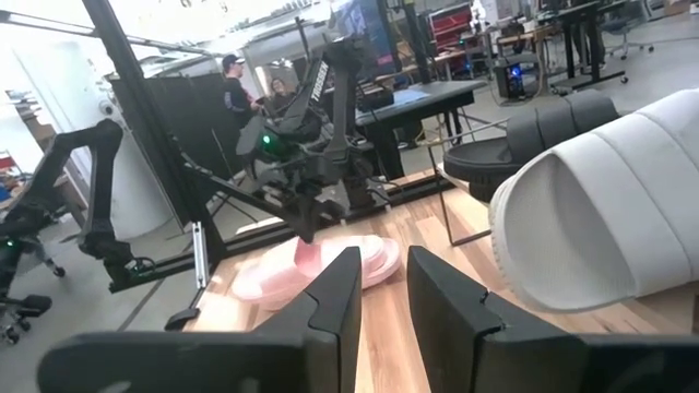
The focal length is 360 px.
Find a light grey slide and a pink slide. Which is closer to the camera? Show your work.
Light grey slide: pixel (595, 207), depth ≈ 19.0 cm
Pink slide: pixel (270, 282), depth ≈ 55.5 cm
Depths: 19.0 < 55.5
Closer to the camera: light grey slide
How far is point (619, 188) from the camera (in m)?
0.186
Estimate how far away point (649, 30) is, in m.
4.829
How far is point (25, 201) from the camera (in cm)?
69.2
